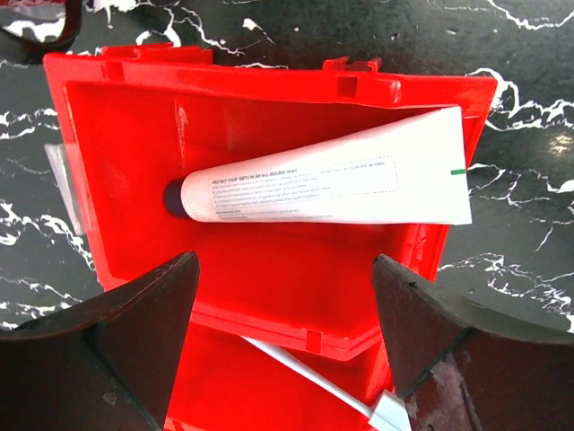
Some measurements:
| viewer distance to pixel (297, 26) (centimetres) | 17.9 |
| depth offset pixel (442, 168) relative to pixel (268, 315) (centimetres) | -3.2 |
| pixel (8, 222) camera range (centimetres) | 32.1 |
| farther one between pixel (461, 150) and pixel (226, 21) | pixel (226, 21) |
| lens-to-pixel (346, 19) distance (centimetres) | 17.2 |
